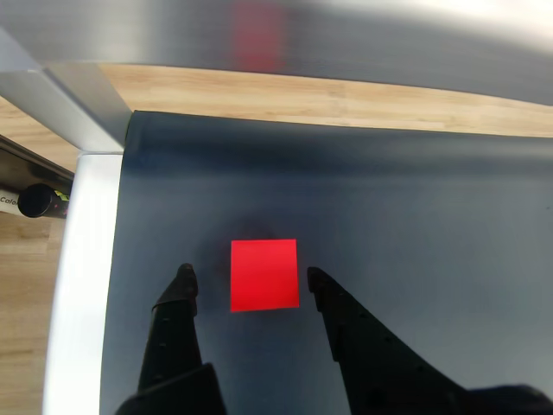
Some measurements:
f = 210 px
<question>In this picture, how far from the camera is the wooden tabletop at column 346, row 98? Round it. Tell me briefly.</question>
<answer>Looks like 110cm.</answer>
<question>Can you estimate how far the wooden tabletop is from the red cube at column 263, row 273? Round it. Tell me briefly.</question>
<answer>I get 123cm.</answer>
<question>Is the width of the red cube above 6cm? Reply YES or NO.</question>
<answer>NO</answer>
<question>What's the distance from my viewpoint to the red cube? Round it. Tell me briefly.</question>
<answer>Roughly 9cm.</answer>
